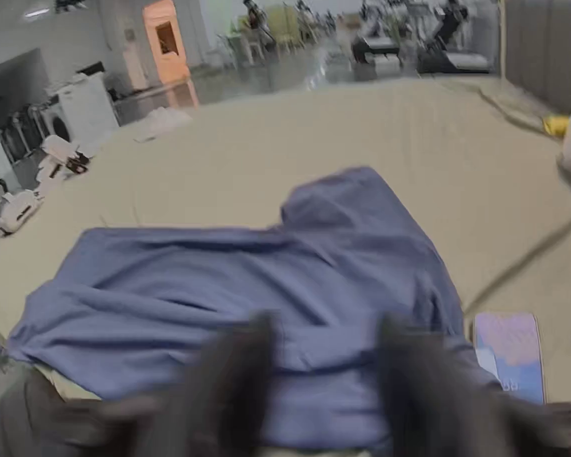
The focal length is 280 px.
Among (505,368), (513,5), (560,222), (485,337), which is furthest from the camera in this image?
(513,5)

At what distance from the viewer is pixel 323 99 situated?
2.828ft

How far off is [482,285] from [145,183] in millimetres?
714

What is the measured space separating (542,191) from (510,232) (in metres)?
0.133

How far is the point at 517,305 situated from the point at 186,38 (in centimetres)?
786.3

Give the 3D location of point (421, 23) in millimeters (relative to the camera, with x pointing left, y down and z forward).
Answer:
(-1968, -3052, 3129)

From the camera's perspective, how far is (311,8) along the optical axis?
545.5 cm

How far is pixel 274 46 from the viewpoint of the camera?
235.88 inches

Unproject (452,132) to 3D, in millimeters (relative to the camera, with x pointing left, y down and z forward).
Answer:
(-364, -206, 523)

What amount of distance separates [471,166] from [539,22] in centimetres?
63.3

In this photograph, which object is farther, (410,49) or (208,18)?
(208,18)

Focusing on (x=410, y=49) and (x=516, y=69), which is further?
(x=410, y=49)

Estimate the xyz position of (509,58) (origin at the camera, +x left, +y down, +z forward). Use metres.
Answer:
(-0.809, -0.608, 0.677)

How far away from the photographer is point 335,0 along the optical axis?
5259mm

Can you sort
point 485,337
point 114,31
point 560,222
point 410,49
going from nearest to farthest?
point 485,337 < point 560,222 < point 410,49 < point 114,31

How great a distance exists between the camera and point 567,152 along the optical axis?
0.323 metres

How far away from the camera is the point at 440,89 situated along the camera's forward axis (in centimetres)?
75.2

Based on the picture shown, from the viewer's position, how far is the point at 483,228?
317mm

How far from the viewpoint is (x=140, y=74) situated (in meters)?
6.319

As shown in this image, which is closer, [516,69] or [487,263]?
[487,263]

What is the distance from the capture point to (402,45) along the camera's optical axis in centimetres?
335.9

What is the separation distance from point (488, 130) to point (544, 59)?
0.391 metres

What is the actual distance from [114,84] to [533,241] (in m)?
8.584
